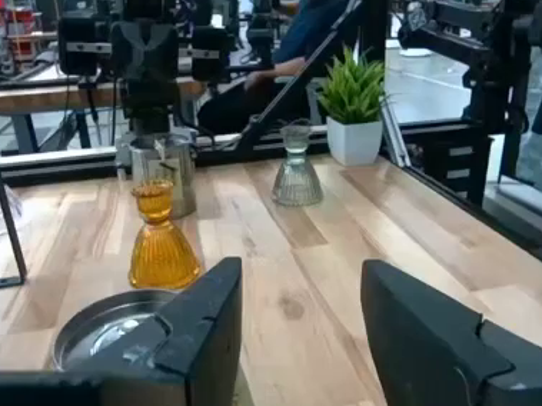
How far is the spot at (43, 3) from where the picture was taken, in centimeters? Reply in plain English.
Answer: The depth is 339 cm.
Quick one: depth of the spot at (158, 248), in centimeters? Reply in plain English.
Answer: Close to 44 cm.
what is distance between the spot at (445, 146) and the spot at (106, 256)
[centimeters] Reply in plain English.
Answer: Around 61 cm, point to point.
